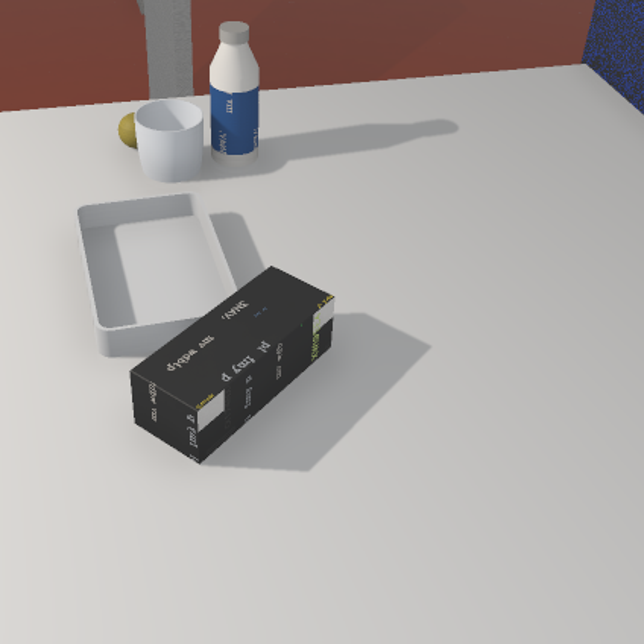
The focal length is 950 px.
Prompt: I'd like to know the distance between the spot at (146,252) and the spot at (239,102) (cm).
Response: 20.1

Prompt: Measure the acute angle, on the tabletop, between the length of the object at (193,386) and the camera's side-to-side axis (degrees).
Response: 54

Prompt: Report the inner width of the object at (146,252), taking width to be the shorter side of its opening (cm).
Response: 11.7

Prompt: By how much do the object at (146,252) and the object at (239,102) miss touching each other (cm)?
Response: 10.3

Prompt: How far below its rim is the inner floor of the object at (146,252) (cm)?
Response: 2.6

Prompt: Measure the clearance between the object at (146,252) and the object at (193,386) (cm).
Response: 0.5

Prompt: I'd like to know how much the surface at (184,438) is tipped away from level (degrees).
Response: 90

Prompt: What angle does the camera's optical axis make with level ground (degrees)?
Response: 40

